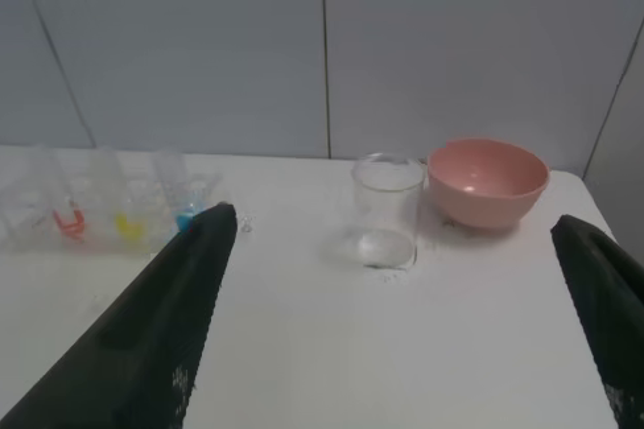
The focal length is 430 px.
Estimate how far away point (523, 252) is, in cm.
50.4
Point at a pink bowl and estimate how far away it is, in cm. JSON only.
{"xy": [488, 177], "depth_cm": 58.0}
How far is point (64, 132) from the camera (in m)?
0.69
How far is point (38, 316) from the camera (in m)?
0.43
